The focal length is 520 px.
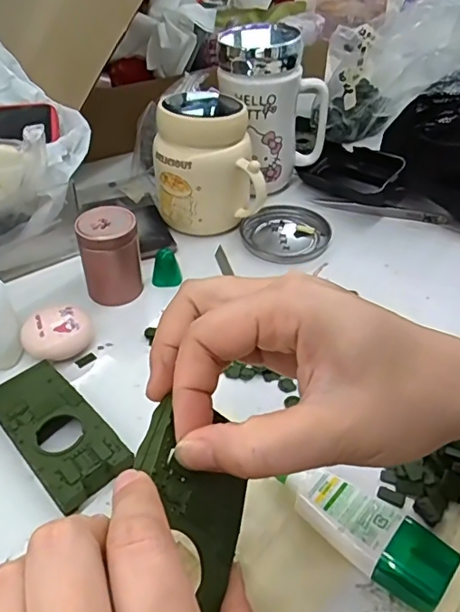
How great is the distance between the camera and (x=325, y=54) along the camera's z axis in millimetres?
649

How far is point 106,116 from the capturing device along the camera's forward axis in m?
0.57

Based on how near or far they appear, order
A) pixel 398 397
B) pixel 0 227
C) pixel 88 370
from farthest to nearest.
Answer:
pixel 0 227 → pixel 88 370 → pixel 398 397

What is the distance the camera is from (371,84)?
0.66 metres

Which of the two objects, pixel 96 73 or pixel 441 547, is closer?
pixel 441 547

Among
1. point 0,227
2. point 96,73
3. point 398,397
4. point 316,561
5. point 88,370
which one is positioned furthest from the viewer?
point 96,73

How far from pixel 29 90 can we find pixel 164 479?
1.371 ft

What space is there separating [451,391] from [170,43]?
19.49 inches

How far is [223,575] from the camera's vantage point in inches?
7.39

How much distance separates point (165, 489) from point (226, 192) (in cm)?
30.7

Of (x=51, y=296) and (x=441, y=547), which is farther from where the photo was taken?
(x=51, y=296)

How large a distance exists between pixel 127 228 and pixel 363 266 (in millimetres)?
199

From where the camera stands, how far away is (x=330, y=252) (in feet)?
1.47

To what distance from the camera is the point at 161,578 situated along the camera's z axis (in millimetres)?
130

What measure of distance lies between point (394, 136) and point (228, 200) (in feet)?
0.60

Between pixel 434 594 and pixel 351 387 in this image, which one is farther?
pixel 434 594

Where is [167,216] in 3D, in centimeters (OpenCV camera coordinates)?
(-5.6, -8.1, 46.3)

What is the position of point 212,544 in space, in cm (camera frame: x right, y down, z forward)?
(-0.7, 8.7, 19.0)

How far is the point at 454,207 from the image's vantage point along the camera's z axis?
1.538 ft

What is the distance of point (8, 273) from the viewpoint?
16.64 inches

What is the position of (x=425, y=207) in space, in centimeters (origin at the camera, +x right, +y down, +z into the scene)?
(17.8, -9.1, 48.2)

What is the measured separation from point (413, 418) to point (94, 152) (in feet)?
1.68

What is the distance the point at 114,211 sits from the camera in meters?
0.38
